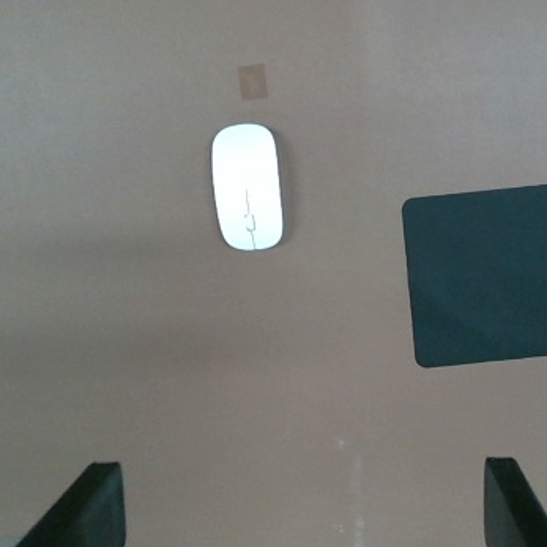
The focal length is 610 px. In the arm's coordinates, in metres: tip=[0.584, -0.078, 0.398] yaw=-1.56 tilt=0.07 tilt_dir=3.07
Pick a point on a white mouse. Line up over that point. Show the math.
White mouse: at (243, 150)
Where the gripper would land: (337, 236)
Offset right in the image ≈ -0.082 m
Offset up in the image ≈ 0.081 m
Image right, in the arm's axes = (cos(yaw), sin(yaw)) = (cos(-1.56), sin(-1.56)) = (0.011, -1.000)
Image up, in the arm's axes = (-sin(yaw), cos(yaw)) = (1.000, 0.011)
Move = offset right × image right + offset up × image up = -0.082 × (0.011, -1.000) + 0.081 × (1.000, 0.011) = (0.080, 0.083) m
Target = tip + move = (0.584, -0.078) + (0.080, 0.083) = (0.664, 0.005) m
Distance to move = √(0.080² + 0.083²) = 0.115 m
Lined up to begin with (within 0.02 m)? 0.115 ≥ 0.02, so no
